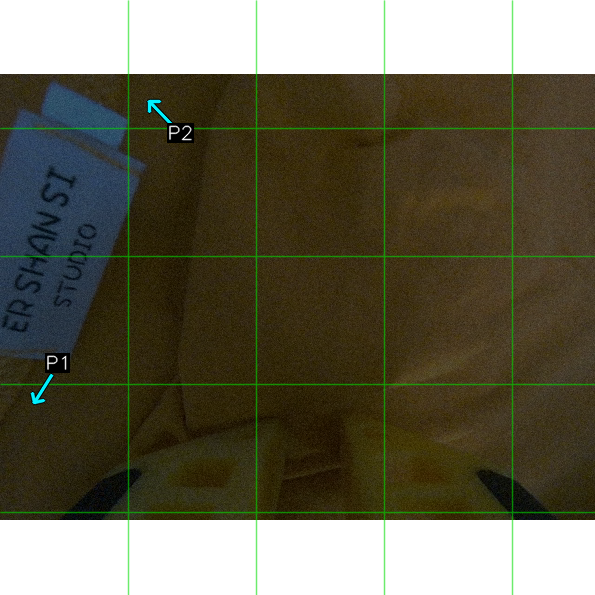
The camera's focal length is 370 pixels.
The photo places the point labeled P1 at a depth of 7 centimeters.
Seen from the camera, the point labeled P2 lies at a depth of 6 centimeters.
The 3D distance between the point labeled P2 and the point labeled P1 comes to 6 centimeters.
